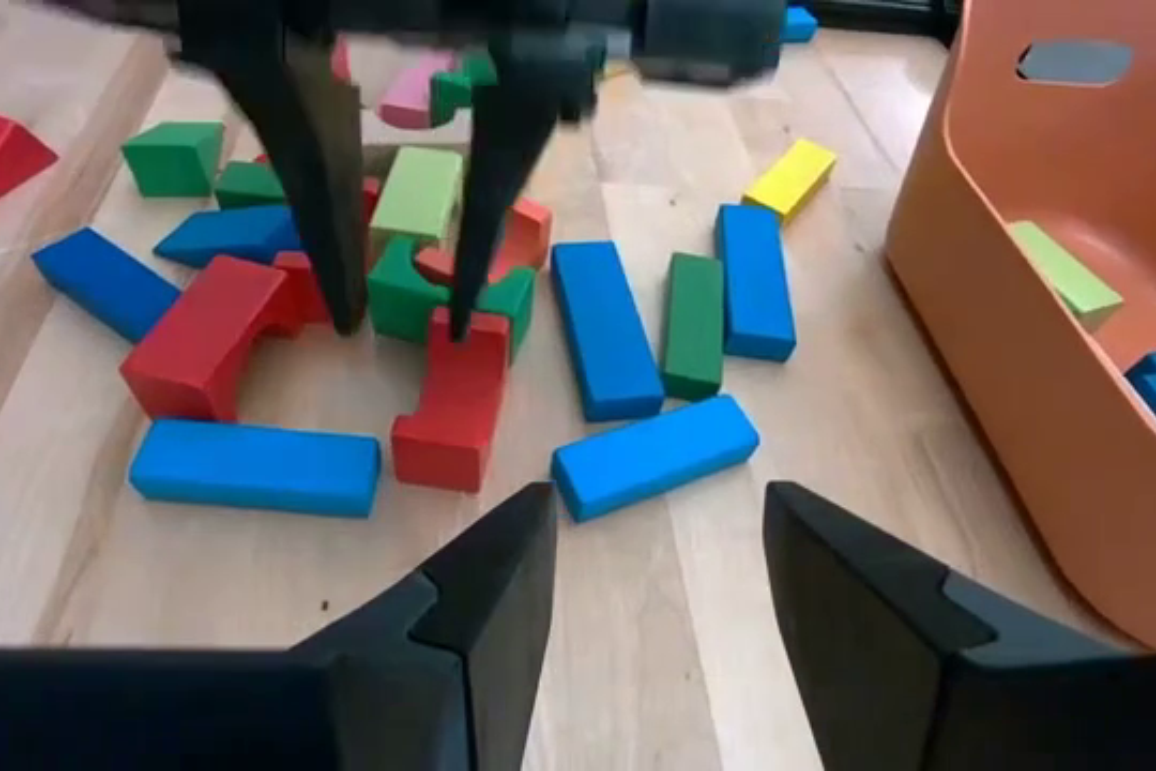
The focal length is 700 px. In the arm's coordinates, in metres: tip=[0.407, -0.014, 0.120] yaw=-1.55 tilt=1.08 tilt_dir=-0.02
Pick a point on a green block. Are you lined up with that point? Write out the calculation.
Green block: at (170, 153)
Going straight down, the gripper lands at: (600, 726)
Gap right in the picture ~ -0.194 m
Gap up in the picture ~ 0.218 m
Picture right, in the arm's axes = (cos(yaw), sin(yaw)) = (cos(-1.55), sin(-1.55)) = (0.021, -1.000)
Picture up, in the arm's axes = (-sin(yaw), cos(yaw)) = (1.000, 0.021)
Move = gap right * picture right + gap up * picture up = -0.194 * (0.021, -1.000) + 0.218 * (1.000, 0.021) = (0.214, 0.199) m
Target = tip + move = (0.407, -0.014) + (0.214, 0.199) = (0.621, 0.185) m
Length of the move = sqrt(0.214**2 + 0.199**2) = 0.292 m
Lined up (within 0.02 m)? 0.292 >= 0.02, so no
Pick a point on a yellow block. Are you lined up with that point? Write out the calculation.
Yellow block: at (784, 189)
Going straight down, the gripper lands at: (600, 726)
Gap right in the picture ~ 0.093 m
Gap up in the picture ~ 0.256 m
Picture right, in the arm's axes = (cos(yaw), sin(yaw)) = (cos(-1.55), sin(-1.55)) = (0.021, -1.000)
Picture up, in the arm's axes = (-sin(yaw), cos(yaw)) = (1.000, 0.021)
Move = gap right * picture right + gap up * picture up = 0.093 * (0.021, -1.000) + 0.256 * (1.000, 0.021) = (0.258, -0.088) m
Target = tip + move = (0.407, -0.014) + (0.258, -0.088) = (0.665, -0.102) m
Length of the move = sqrt(0.258**2 + (-0.088)**2) = 0.273 m
Lined up (within 0.02 m)? 0.273 >= 0.02, so no
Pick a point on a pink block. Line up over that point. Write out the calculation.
Pink block: at (403, 110)
Going straight down, the gripper lands at: (600, 726)
Gap right in the picture ~ -0.106 m
Gap up in the picture ~ 0.288 m
Picture right, in the arm's axes = (cos(yaw), sin(yaw)) = (cos(-1.55), sin(-1.55)) = (0.021, -1.000)
Picture up, in the arm's axes = (-sin(yaw), cos(yaw)) = (1.000, 0.021)
Move = gap right * picture right + gap up * picture up = -0.106 * (0.021, -1.000) + 0.288 * (1.000, 0.021) = (0.286, 0.112) m
Target = tip + move = (0.407, -0.014) + (0.286, 0.112) = (0.693, 0.098) m
Length of the move = sqrt(0.286**2 + 0.112**2) = 0.307 m
Lined up before the move (within 0.02 m)? 0.307 >= 0.02, so no
